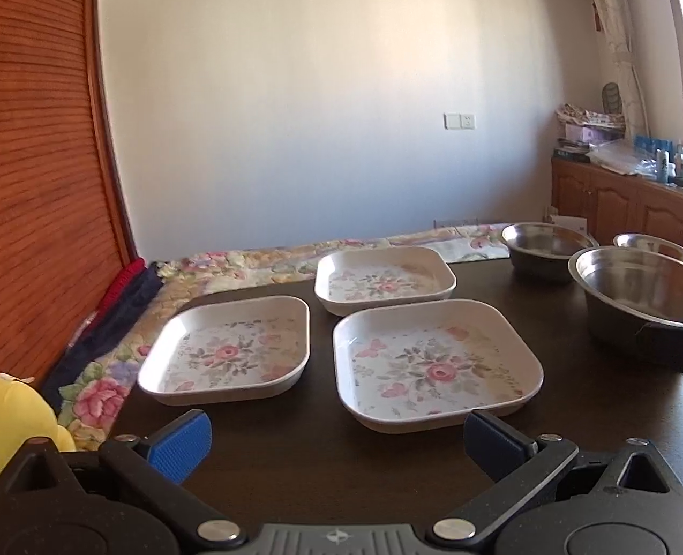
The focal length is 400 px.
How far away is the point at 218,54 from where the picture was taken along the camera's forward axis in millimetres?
1786

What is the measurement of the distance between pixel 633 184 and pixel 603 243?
15.13 inches

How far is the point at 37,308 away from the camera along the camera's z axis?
0.696m

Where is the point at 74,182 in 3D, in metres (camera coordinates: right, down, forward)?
(-0.717, -0.277, 0.884)

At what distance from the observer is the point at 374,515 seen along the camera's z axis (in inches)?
7.08

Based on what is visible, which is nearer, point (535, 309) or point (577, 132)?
point (535, 309)

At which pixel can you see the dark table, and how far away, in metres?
[313, 464], 0.219 metres

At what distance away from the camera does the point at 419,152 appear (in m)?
2.034

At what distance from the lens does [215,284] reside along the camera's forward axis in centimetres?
115.9

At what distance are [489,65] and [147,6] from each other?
74.70 inches

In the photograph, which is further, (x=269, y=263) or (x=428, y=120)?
(x=428, y=120)

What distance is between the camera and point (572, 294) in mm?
385

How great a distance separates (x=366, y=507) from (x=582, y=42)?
2.652m

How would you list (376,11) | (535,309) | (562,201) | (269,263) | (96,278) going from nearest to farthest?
(535,309), (96,278), (269,263), (376,11), (562,201)

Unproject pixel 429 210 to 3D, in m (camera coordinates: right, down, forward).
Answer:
(0.484, -0.373, 2.145)

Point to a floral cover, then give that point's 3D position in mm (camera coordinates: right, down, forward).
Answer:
(239, 266), at (-342, -40, 1317)

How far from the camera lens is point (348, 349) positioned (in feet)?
1.064

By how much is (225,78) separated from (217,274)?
1215mm

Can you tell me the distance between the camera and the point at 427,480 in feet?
0.651

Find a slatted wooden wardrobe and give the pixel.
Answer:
(3, 163)
